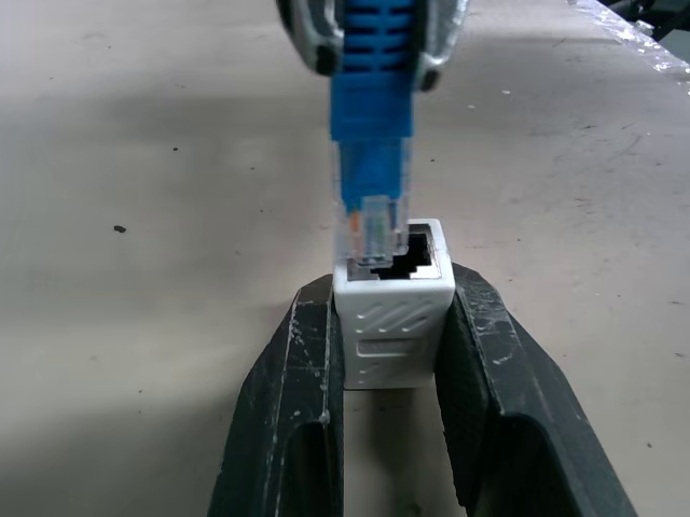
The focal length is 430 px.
Find the depth of point <368, 406>.
Answer: ~3.6 inches
Find the depth of point <205, 415>.
Answer: ~3.5 inches
Find the depth of point <375, 373>.
Answer: ~3.4 inches
Find the depth of point <522, 372>.
Answer: ~2.4 inches
Find the depth of point <560, 279>.
Answer: ~4.5 inches
Find the depth of point <197, 388>.
Answer: ~3.6 inches
Could you estimate how far point <217, 307> is from the camera?
Answer: ~4.2 inches
